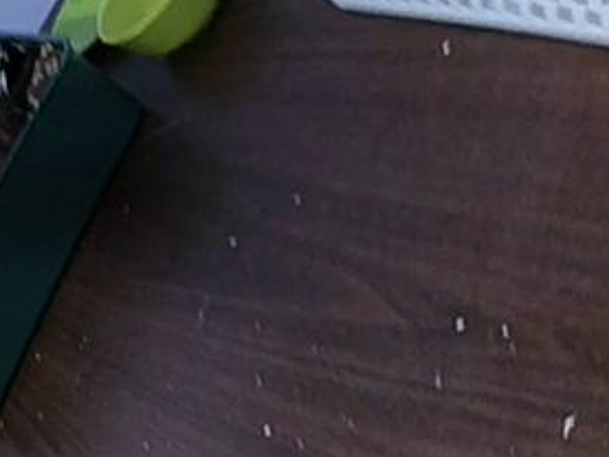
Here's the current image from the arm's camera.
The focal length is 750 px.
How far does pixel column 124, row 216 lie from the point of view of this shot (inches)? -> 20.1 inches.
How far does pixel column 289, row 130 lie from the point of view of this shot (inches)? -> 17.0 inches.
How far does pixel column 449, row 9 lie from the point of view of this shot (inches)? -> 14.4 inches.
